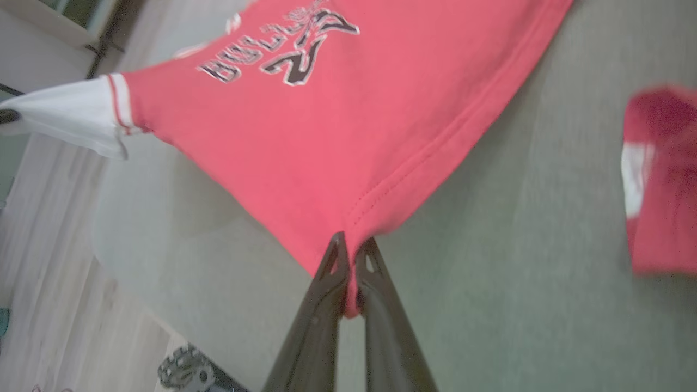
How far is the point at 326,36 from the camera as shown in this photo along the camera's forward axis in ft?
0.729

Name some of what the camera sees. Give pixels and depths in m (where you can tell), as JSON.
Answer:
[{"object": "grey cushion", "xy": [517, 273], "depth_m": 0.175}, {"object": "red jersey", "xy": [304, 131]}]

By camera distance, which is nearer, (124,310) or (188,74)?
(188,74)

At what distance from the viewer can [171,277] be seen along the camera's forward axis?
0.358m

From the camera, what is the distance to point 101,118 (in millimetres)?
232

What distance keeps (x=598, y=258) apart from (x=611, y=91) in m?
0.112

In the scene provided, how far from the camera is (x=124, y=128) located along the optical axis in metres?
0.232

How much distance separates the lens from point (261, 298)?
273mm

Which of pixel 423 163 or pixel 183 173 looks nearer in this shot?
pixel 423 163

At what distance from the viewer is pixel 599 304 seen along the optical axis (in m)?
0.154

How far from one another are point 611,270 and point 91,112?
0.417 metres

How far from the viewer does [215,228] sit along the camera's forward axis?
0.317 m

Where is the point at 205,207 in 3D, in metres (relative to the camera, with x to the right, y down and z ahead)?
(-0.179, -0.013, 0.332)

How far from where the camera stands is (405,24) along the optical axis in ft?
0.660

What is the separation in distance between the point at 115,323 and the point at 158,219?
111.5cm

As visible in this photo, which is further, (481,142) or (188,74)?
(188,74)

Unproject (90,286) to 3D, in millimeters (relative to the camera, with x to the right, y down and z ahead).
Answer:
(-1251, 335, 1251)

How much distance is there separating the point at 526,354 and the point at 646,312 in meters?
0.070
